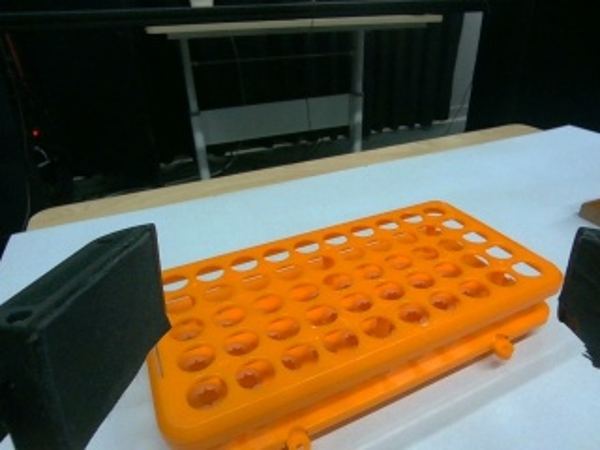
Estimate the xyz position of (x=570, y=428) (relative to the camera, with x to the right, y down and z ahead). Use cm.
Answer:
(14.4, 10.9, 20.7)

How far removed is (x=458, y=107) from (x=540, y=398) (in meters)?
2.77

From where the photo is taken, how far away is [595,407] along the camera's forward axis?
0.22m

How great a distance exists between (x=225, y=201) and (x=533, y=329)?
0.32m

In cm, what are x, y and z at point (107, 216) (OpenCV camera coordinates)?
(-20.1, -0.9, 43.7)

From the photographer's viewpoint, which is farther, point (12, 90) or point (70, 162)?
point (70, 162)

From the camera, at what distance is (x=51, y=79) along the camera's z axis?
5.734 ft

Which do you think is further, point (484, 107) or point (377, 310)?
point (484, 107)

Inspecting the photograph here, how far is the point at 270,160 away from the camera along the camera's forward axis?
2.21 meters

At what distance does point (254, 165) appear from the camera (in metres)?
2.15

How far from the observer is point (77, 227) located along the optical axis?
0.42m

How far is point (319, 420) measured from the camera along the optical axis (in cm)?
19.9

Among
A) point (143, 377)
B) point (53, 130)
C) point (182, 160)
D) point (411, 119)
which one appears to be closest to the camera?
point (143, 377)

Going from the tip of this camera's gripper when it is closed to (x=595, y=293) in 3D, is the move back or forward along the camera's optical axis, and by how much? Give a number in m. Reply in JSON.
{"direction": "back", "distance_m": 0.037}

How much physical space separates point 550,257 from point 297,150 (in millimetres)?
2056

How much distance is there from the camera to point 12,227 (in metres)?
1.29

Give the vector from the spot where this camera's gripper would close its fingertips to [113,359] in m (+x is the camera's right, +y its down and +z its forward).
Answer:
(-0.050, 0.016, -0.038)

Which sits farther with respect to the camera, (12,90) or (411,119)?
(411,119)

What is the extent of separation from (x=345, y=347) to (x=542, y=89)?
53.20 inches

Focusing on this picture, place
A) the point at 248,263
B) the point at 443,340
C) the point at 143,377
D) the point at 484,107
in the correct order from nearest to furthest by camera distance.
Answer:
the point at 443,340 → the point at 143,377 → the point at 248,263 → the point at 484,107

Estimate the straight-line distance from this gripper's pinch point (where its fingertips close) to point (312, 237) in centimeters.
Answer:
18.3

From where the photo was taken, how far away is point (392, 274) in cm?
25.2

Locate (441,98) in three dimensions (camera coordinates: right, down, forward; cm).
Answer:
(92.3, -82.5, 260.1)

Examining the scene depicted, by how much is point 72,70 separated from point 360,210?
5.511ft

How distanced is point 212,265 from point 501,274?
7.32 inches

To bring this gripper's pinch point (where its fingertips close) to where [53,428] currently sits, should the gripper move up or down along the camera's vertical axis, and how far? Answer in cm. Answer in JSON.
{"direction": "down", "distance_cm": 2.2}

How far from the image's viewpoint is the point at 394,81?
242.1cm
